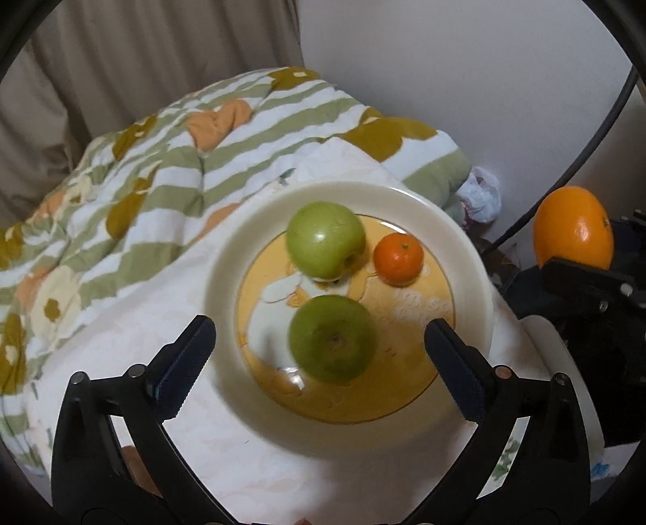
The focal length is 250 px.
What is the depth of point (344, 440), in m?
0.11
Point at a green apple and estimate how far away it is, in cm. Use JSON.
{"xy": [333, 330], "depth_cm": 12.1}
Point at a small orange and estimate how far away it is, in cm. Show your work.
Pixel: (398, 256)
Edge pixels: (398, 232), (398, 286)
Apparent size = 286 - 232 = 54 px
Real size ≈ 3.7 cm
Distance from the camera = focal length × real size / apparent size = 250 × 3.7 / 54 = 17.1 cm
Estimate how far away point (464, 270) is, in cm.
16.1
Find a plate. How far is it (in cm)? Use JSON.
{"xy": [301, 434], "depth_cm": 11.5}
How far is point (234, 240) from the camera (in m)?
0.18
